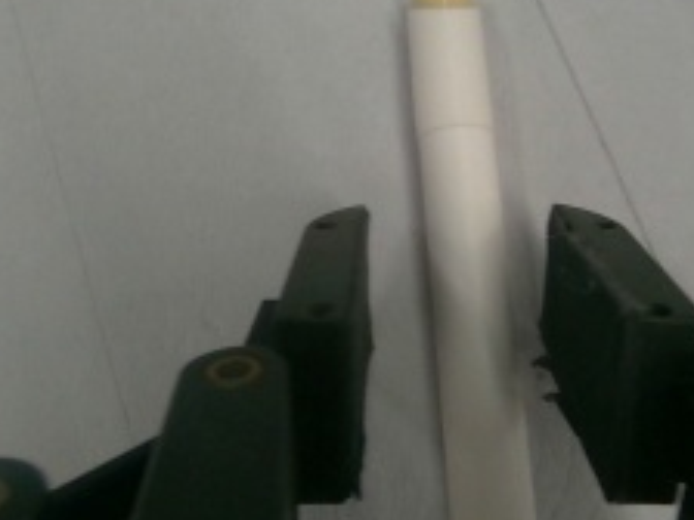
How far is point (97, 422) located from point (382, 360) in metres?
0.048

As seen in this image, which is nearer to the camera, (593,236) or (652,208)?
(593,236)

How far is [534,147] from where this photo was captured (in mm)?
116

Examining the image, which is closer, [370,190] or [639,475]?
[639,475]

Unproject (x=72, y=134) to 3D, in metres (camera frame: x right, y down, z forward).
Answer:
(-0.049, -0.023, 0.123)

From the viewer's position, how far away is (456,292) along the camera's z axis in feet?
0.347

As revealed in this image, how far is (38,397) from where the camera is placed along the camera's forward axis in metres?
0.118

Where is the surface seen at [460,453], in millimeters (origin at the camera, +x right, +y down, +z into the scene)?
(18, 30, 106)

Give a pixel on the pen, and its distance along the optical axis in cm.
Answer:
(466, 304), 10.5 cm

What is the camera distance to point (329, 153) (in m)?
0.119

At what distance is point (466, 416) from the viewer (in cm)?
10.5

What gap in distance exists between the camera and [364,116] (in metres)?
0.119

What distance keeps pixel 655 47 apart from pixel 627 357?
0.073 metres

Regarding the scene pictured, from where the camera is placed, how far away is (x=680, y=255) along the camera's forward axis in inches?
4.37

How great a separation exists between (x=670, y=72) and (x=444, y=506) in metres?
0.085

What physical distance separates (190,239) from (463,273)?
0.156 feet

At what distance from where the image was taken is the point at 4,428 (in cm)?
11.8
